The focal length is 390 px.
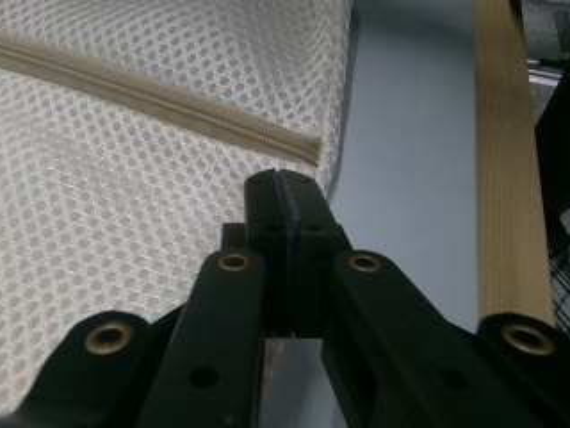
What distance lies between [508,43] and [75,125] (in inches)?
7.33

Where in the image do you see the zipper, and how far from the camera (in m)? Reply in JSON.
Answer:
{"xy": [141, 95], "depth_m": 0.129}

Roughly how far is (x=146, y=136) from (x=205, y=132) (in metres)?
0.019

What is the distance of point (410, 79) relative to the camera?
0.152 metres

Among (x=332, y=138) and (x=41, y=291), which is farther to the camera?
(x=332, y=138)

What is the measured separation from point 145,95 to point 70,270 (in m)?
0.064

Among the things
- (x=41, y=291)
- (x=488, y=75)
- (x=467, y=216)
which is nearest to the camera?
(x=41, y=291)

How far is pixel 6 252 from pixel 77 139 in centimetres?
4.1

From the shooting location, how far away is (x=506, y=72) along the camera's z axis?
17.4 centimetres

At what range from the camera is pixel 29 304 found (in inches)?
3.80

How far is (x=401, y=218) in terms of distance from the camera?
0.402 ft

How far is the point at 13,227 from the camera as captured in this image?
0.346ft

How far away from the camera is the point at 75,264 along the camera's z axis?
0.337 feet

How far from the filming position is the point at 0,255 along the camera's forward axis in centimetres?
10.2

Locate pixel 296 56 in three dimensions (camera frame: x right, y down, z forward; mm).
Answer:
(4, -58, 144)

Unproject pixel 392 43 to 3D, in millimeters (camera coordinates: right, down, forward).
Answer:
(43, -69, 160)

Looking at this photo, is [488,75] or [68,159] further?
[488,75]

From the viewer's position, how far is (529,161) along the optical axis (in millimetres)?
156
